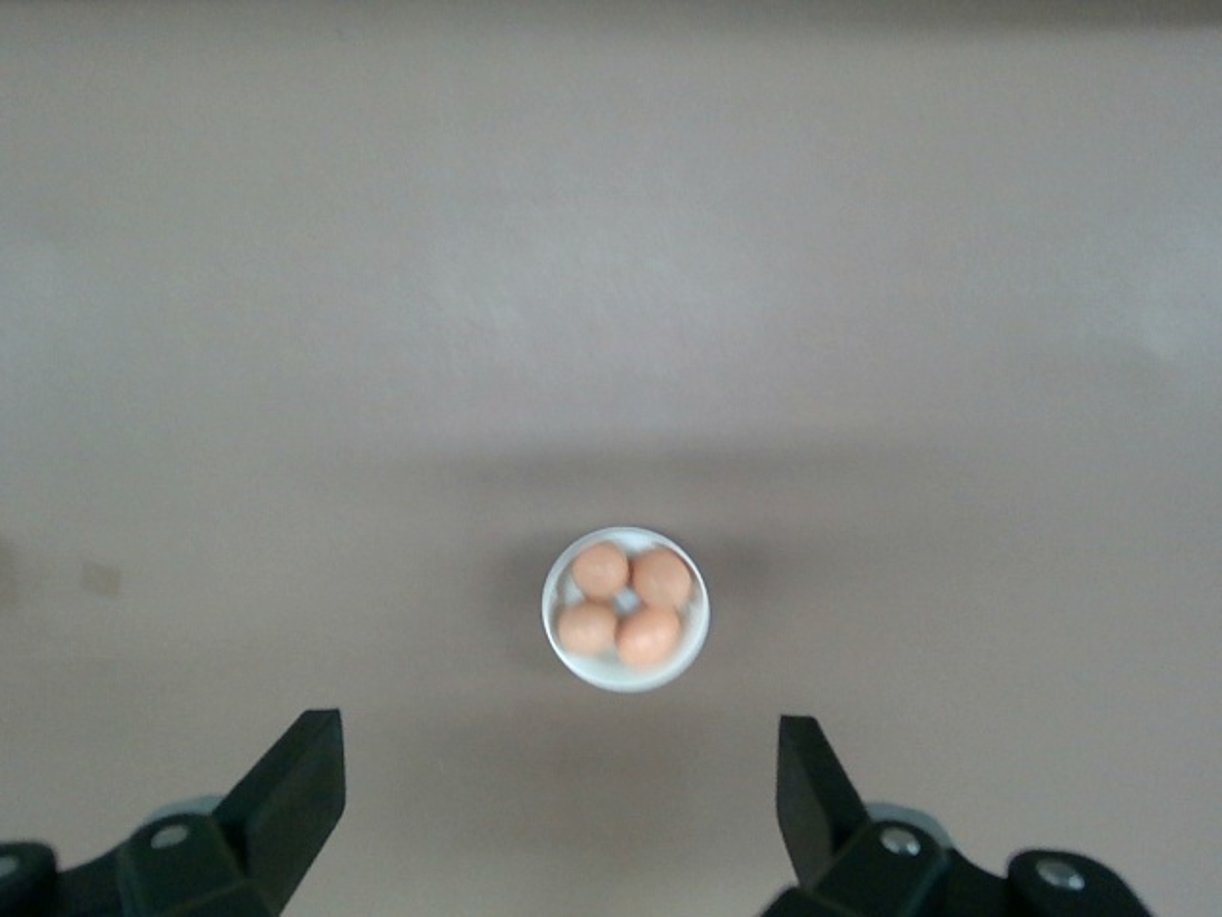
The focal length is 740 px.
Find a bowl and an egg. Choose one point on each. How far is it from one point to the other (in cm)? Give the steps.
Bowl: pixel (604, 669), depth ≈ 54.9 cm
Egg: pixel (646, 639), depth ≈ 53.5 cm
Offset across the image ≈ 4.0 cm
Depth offset = 54.9 - 53.5 = 1.4 cm
Straight-line distance = √(offset across the image² + depth offset²) = √(4.0² + 1.4²) = 4.2 cm
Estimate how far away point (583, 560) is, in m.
0.529
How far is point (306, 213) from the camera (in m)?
0.544
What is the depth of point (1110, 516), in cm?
58.3
